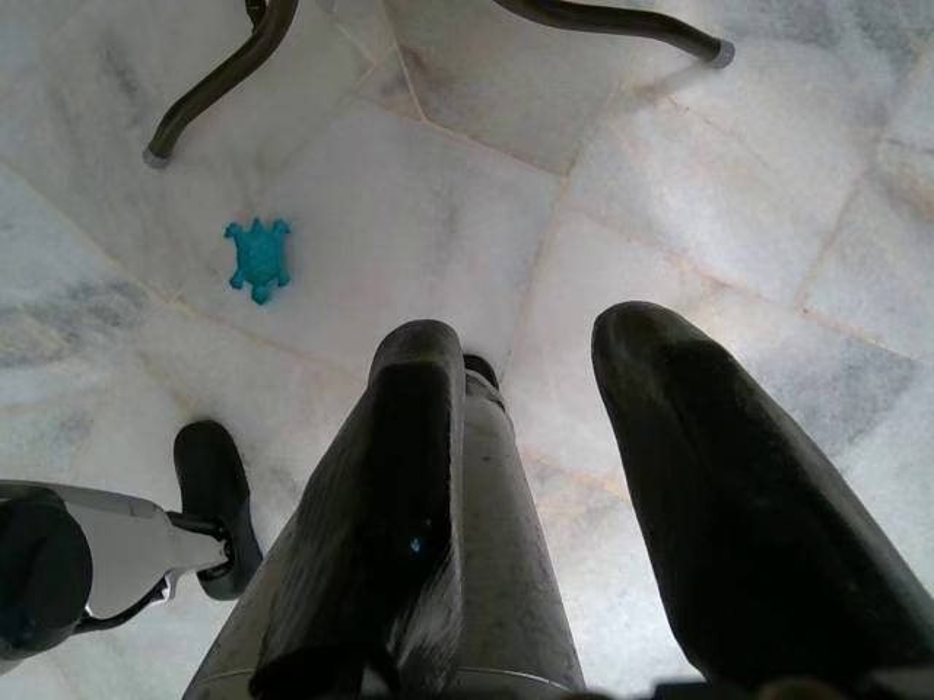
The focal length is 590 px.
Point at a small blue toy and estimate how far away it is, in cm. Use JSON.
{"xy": [260, 251], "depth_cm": 63.0}
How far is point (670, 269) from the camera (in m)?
0.628
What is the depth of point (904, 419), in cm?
62.4
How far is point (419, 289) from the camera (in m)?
0.638
